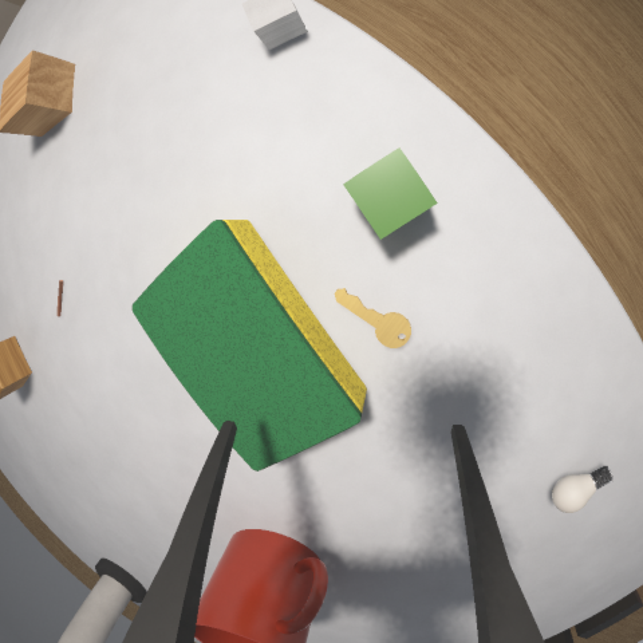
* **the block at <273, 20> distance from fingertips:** 19.1 cm
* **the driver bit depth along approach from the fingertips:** 8.6 cm
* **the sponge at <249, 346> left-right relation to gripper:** left
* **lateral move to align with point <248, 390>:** left: 4.7 cm
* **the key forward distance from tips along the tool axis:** 6.1 cm
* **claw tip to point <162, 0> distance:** 28.9 cm
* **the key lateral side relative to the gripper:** right
